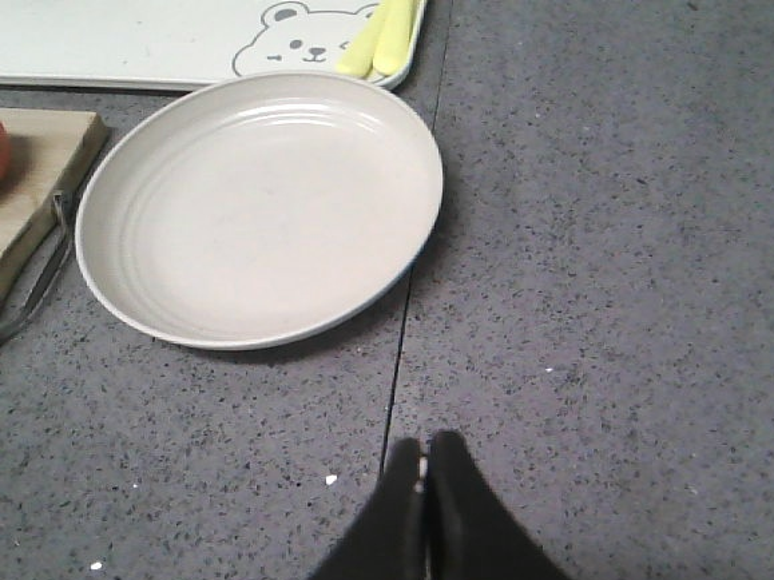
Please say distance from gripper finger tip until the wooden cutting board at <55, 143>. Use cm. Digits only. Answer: 39.3
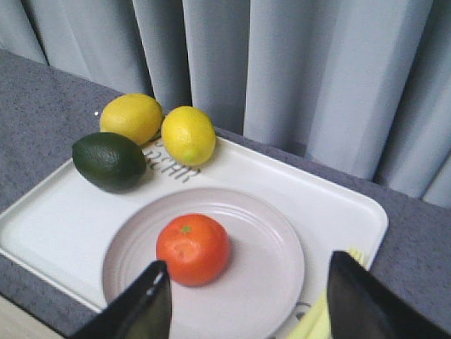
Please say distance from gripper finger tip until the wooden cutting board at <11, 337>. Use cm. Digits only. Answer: 34.2
